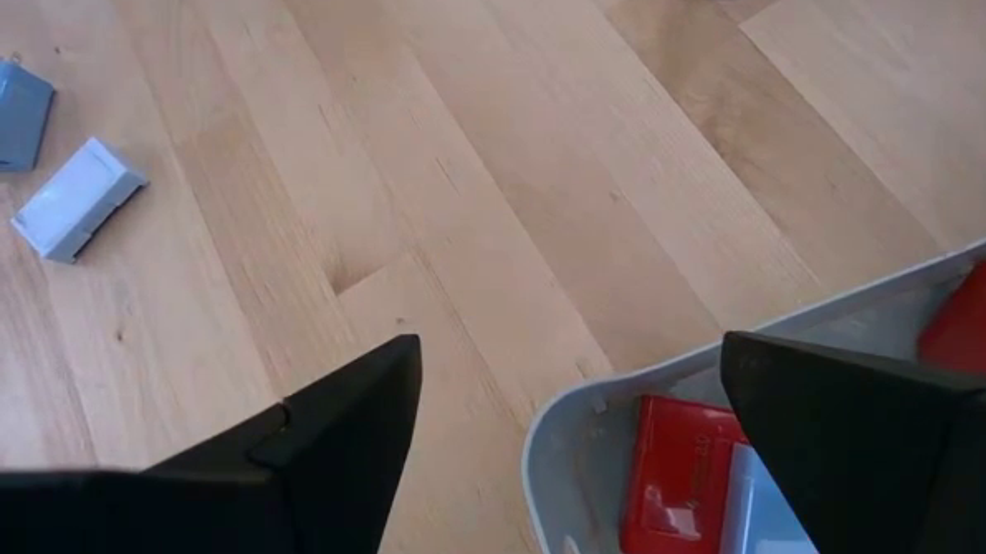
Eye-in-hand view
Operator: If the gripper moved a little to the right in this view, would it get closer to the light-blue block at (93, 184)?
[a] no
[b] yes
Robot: [a] no
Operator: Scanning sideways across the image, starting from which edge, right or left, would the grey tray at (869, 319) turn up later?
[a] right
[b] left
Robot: [b] left
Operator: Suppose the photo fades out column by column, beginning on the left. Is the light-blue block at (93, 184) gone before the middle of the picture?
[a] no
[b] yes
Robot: [b] yes
